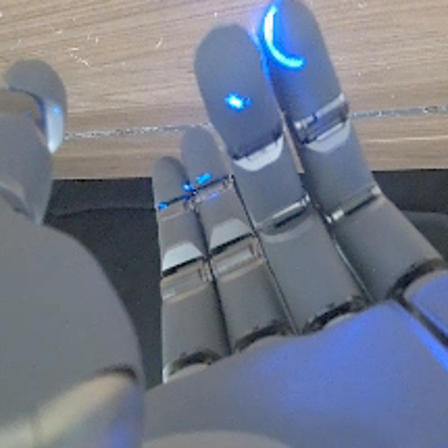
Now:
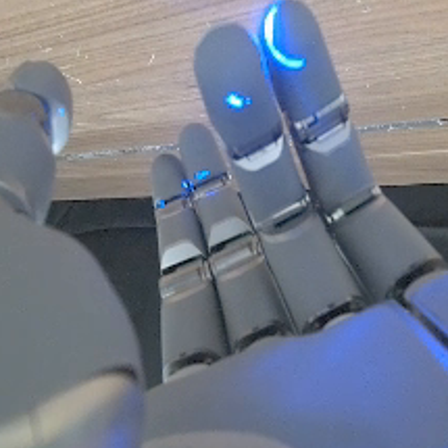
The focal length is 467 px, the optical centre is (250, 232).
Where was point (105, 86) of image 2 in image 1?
[110, 68]
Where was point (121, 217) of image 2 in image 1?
[118, 198]
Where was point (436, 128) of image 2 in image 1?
[422, 115]
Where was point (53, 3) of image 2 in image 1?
out of view
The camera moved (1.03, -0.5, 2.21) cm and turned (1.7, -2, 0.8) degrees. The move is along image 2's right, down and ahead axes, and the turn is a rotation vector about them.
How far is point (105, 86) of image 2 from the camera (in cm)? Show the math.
Same point in image 1: (110, 68)
Lens distortion: small, but non-square pixels can throw off triangulation
Estimated depth ≈ 34.1 cm
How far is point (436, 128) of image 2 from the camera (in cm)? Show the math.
Same point in image 1: (422, 115)
Lens distortion: small, but non-square pixels can throw off triangulation
Estimated depth ≈ 40.9 cm
